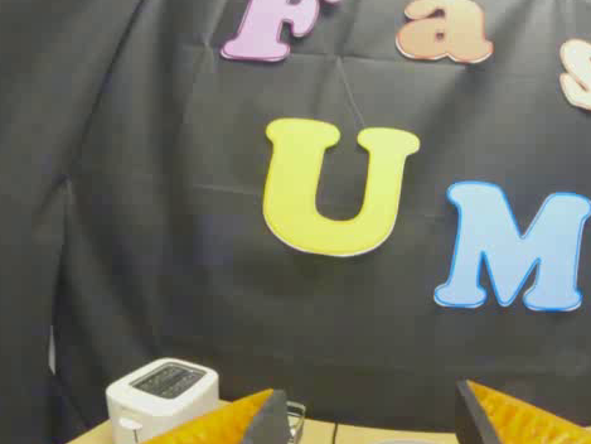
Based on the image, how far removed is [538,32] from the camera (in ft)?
2.748

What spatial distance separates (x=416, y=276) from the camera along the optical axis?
0.889 meters

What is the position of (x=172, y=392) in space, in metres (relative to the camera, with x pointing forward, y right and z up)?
(0.627, -0.229, -0.338)

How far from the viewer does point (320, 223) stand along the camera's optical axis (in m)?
0.923

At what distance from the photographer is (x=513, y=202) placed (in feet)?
2.805

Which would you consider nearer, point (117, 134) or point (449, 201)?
point (449, 201)

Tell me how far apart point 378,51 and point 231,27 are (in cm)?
41.8

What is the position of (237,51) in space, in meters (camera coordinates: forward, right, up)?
(0.980, -0.173, 0.507)

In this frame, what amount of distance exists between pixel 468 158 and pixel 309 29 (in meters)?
0.561

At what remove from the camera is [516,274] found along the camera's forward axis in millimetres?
851

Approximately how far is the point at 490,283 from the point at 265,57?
85.9 centimetres

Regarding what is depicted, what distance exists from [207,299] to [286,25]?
0.828 m

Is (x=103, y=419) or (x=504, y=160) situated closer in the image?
(x=504, y=160)

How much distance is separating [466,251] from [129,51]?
1.128 m

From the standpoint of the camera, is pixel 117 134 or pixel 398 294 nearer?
pixel 398 294

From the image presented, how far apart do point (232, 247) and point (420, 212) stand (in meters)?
0.452

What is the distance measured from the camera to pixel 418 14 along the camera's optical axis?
2.928 feet

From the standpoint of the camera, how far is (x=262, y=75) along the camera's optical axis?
95.9 cm

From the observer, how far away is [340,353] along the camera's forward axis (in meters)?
0.915

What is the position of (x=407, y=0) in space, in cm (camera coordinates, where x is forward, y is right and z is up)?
(90.6, 27.9, 68.1)

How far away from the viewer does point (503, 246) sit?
856mm
